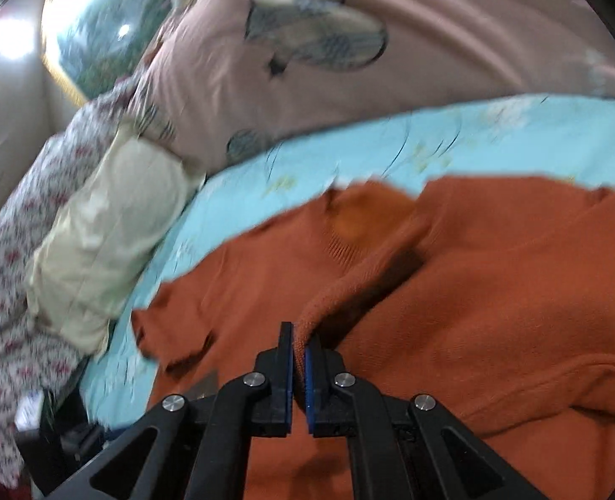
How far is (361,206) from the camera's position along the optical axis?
258 mm

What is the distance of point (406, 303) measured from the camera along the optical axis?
5.85 inches

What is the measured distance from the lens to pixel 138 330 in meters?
0.349

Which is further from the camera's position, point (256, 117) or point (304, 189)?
point (256, 117)

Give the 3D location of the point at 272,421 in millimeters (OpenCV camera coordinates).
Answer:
(-10, 50, 63)

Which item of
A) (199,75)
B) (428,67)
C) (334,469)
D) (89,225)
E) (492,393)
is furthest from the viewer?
(89,225)

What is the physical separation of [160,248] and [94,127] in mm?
464

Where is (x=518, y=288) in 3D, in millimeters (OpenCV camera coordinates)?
(136, 22, 125)

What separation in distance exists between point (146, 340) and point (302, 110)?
0.435 metres

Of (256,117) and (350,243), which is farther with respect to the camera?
(256,117)

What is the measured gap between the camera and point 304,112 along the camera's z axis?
1.271 feet

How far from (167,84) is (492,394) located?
2.244 ft

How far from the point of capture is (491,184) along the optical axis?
0.562 ft

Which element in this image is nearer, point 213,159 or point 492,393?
point 492,393

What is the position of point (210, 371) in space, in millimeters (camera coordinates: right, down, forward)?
(-106, 132, 247)

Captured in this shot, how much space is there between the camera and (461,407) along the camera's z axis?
109 mm

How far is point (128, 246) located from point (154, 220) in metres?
0.097

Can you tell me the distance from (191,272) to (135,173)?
0.374 meters

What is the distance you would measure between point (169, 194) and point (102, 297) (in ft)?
1.028

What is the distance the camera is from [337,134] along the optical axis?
37.6 cm

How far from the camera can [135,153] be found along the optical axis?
558mm

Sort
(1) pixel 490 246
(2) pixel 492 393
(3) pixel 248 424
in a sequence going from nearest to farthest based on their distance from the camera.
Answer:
(3) pixel 248 424 → (2) pixel 492 393 → (1) pixel 490 246

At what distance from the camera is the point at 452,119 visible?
0.259 meters
